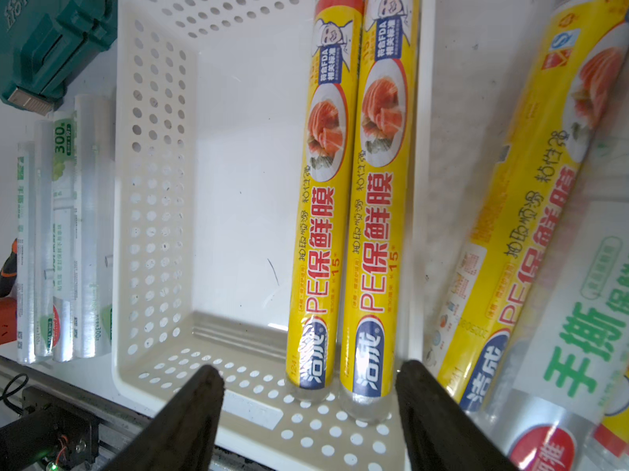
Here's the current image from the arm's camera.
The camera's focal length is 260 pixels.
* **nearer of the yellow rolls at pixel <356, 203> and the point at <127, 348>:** The yellow rolls at pixel <356, 203>.
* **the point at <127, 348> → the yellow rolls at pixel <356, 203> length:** 241 millimetres.
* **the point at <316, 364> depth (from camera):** 202 millimetres.
